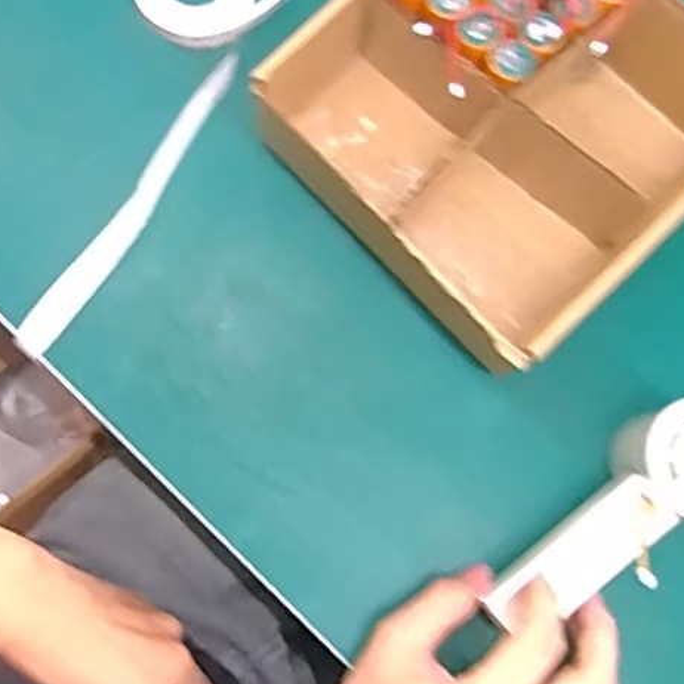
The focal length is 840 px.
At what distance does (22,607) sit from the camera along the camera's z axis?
16.23 inches

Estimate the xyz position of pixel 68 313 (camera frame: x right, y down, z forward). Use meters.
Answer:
(-0.153, -0.016, 0.456)

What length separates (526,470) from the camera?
476 millimetres

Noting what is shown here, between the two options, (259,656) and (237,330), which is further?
(259,656)

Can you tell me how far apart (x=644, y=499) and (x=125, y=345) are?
10.89 inches

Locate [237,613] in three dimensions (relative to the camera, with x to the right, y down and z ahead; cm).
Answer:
(-7.7, 19.7, 61.8)

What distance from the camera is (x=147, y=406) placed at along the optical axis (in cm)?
45.5

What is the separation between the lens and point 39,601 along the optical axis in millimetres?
416

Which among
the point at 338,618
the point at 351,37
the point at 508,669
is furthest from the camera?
the point at 351,37

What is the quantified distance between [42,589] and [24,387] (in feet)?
2.37

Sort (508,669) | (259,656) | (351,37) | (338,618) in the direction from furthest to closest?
(259,656) > (351,37) > (338,618) > (508,669)

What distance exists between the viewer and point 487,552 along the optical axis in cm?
45.1

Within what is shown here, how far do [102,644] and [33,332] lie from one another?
0.17m

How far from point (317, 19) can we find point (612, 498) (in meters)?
0.28

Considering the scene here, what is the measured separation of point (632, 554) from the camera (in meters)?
0.41

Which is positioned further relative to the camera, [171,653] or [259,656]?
[259,656]

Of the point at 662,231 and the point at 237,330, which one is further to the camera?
the point at 237,330

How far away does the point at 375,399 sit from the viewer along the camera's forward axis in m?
0.47

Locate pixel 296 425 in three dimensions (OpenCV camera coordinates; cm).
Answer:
(-2.5, 4.5, 45.8)

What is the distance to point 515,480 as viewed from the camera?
1.544ft

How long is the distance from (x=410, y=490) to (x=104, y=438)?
1.350 feet

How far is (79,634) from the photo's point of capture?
0.42m

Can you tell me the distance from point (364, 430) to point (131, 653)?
16.7 centimetres
